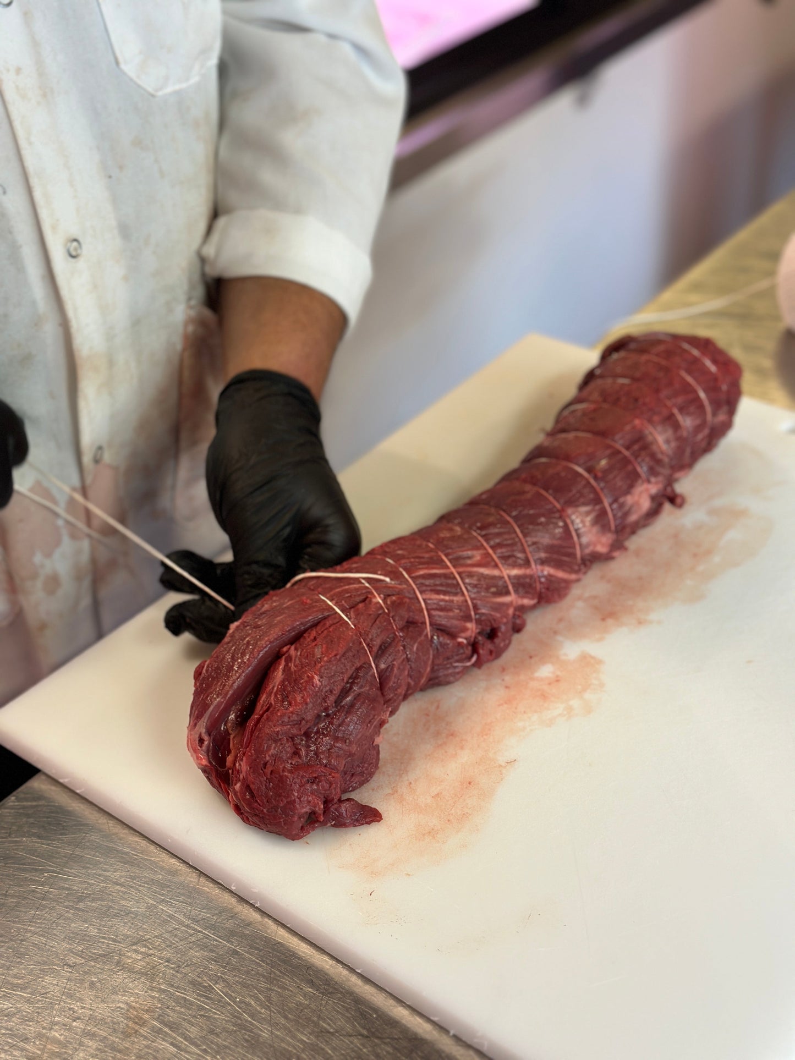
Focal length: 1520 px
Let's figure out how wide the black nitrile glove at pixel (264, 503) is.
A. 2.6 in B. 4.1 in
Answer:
B
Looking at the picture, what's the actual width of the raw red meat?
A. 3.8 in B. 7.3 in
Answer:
A
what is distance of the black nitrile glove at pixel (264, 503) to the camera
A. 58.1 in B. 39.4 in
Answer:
B
